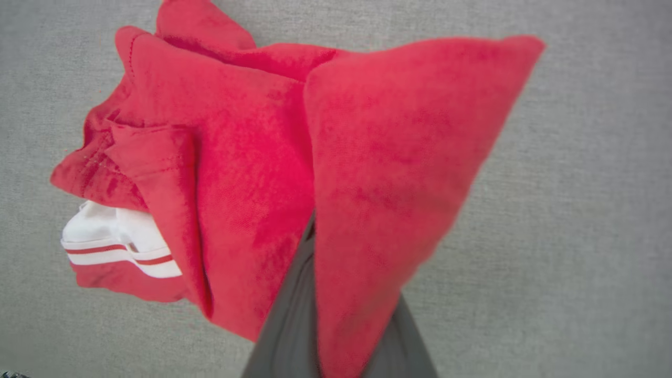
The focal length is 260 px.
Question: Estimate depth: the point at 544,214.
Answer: 14.8 cm

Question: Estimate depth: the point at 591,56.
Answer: 15.2 cm

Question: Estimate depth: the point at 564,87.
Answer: 15.2 cm

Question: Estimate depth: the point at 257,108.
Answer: 14.4 cm

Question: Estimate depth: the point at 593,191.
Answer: 14.8 cm

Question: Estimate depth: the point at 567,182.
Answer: 14.9 cm

